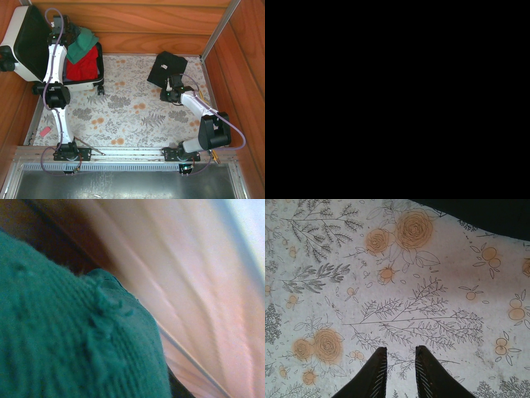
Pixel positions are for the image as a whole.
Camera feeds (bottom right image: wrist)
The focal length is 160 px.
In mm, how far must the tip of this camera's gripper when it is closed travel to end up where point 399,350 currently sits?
85

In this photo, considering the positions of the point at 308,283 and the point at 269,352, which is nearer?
the point at 308,283

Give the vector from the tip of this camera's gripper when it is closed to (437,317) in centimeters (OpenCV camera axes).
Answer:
(3.8, -1.4, 6.9)

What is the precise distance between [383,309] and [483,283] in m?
0.105

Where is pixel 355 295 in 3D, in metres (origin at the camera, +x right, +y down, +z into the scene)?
(-0.049, -0.005, 0.188)

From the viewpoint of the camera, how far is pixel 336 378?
202mm

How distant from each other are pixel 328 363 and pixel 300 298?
92 millimetres

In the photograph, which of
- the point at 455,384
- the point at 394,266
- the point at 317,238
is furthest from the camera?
the point at 317,238

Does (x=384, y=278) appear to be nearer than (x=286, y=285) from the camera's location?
Yes

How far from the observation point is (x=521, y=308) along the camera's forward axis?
14.5 centimetres

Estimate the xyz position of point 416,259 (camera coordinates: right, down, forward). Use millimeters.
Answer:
(20, -42, 167)

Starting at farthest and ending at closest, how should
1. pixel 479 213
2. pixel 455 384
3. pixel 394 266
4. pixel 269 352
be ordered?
1. pixel 269 352
2. pixel 394 266
3. pixel 479 213
4. pixel 455 384

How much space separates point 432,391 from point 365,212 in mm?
185

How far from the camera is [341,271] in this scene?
19.2cm

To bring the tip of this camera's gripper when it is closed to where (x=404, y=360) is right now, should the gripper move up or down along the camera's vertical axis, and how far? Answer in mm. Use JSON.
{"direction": "down", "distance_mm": 35}

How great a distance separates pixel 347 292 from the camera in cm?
19.1

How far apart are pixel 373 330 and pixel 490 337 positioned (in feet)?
0.397

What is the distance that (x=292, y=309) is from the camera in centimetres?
21.5

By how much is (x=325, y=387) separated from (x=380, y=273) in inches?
6.47

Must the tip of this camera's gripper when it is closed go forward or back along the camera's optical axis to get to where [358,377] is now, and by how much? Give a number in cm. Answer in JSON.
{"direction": "back", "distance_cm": 3.7}

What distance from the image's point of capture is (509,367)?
15.0cm

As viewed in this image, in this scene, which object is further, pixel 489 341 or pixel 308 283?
pixel 308 283

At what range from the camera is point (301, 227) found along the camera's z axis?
203mm

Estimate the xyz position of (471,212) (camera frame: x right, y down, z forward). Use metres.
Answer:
(0.066, -0.078, 0.142)

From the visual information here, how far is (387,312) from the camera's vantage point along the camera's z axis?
0.588 ft

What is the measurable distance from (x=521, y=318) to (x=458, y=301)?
0.186ft

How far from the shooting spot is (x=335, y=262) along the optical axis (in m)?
0.193
